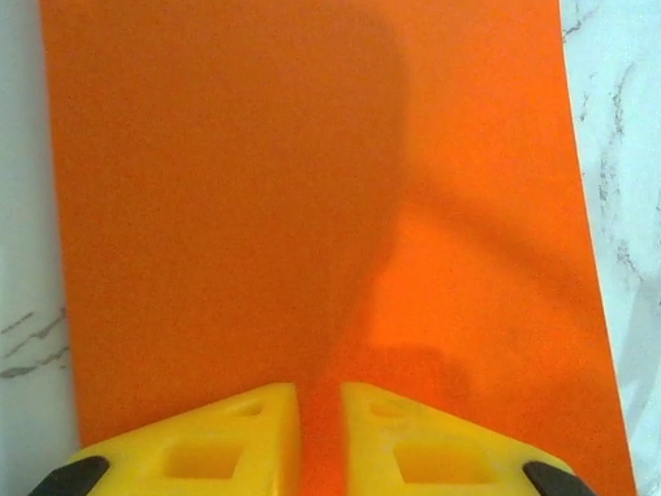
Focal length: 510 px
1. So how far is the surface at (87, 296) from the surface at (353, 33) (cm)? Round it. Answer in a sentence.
The direct distance between the surface at (87, 296) and the surface at (353, 33) works out to 6 centimeters.
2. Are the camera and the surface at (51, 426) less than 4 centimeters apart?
no
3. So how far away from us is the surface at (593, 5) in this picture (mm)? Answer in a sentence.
The camera is separated from the surface at (593, 5) by 124 millimeters.
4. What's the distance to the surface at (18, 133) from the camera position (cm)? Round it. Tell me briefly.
The surface at (18, 133) sits 6 centimeters from the camera.
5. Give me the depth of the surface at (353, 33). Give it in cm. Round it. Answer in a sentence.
The range from the camera to the surface at (353, 33) is 8 centimeters.
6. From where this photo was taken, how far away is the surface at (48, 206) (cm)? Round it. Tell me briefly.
The depth of the surface at (48, 206) is 6 centimeters.
